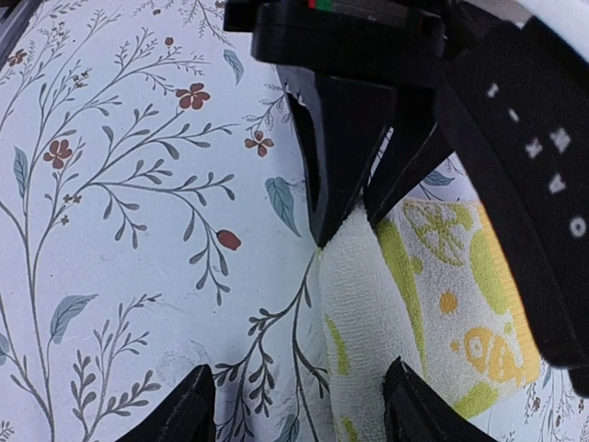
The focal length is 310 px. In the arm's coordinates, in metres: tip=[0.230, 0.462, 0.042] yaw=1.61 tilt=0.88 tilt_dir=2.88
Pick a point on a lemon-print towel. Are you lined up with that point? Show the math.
Lemon-print towel: pixel (421, 290)
Going straight down, the gripper lands at: (274, 371)
Offset right in the picture ≈ 0.071 m
Offset up in the picture ≈ 0.033 m
Picture right, in the arm's axes = (cos(yaw), sin(yaw)) = (cos(1.61), sin(1.61)) = (-0.039, 0.999)
Picture up, in the arm's axes = (-sin(yaw), cos(yaw)) = (-0.999, -0.039)
Move = offset right × picture right + offset up × picture up = 0.071 × (-0.039, 0.999) + 0.033 × (-0.999, -0.039) = (-0.036, 0.070) m
Target = tip + move = (0.230, 0.462) + (-0.036, 0.070) = (0.194, 0.532) m
Distance to move = √((-0.036)² + 0.070²) = 0.079 m
Lined up (within 0.02 m)? 0.079 ≥ 0.02, so no
